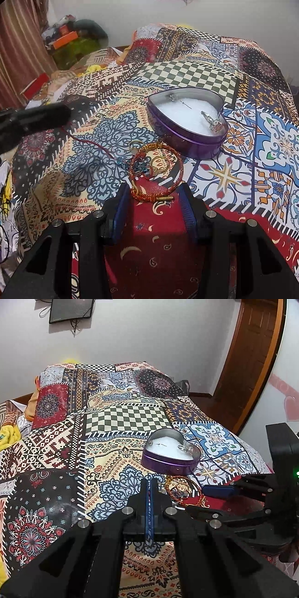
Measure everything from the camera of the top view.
Q: The spot at pixel x=229, y=136 to the heart tin at x=187, y=138, how far?
A: Roughly 7.6 cm.
Q: distance camera the heart tin at x=187, y=138
A: That's 13.3 cm.
Q: Am I right that the spot at pixel x=256, y=237 is closer to the camera than the spot at pixel x=249, y=174, or not? Answer yes or no.
A: Yes
Q: Let me know the depth of the spot at pixel x=229, y=136.
A: Approximately 16.6 cm.
Q: The spot at pixel x=193, y=193 is how far from the camera?
A: Roughly 11.7 cm.
Q: I'm wondering how far the spot at pixel x=193, y=193 is from the spot at pixel x=256, y=237.
A: Just about 7.2 cm.
Q: I'm wondering how far the spot at pixel x=127, y=197 is from the spot at pixel x=177, y=113.
A: Approximately 10.7 cm.
Q: depth of the spot at pixel x=127, y=197
A: 10.4 cm, roughly.
